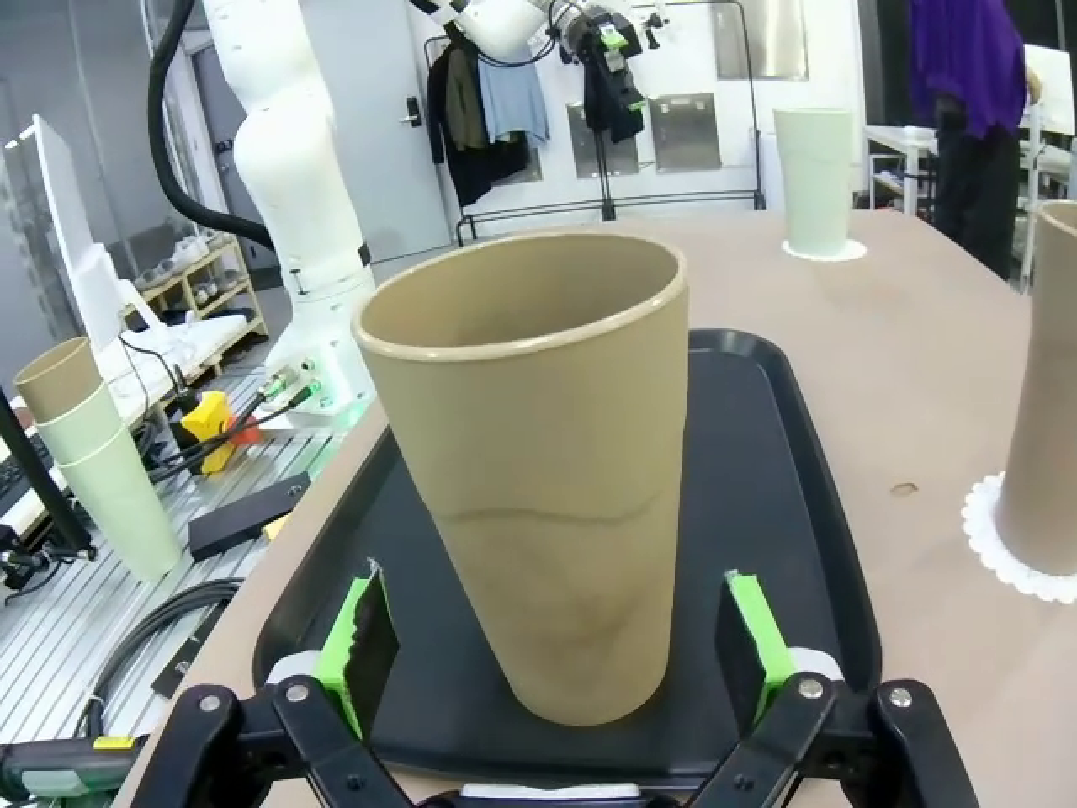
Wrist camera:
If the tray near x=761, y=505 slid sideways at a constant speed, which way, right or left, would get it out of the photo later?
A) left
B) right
A
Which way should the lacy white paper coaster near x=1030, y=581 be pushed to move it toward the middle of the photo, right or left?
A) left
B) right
A
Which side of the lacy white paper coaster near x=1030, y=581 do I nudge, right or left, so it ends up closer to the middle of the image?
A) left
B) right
B
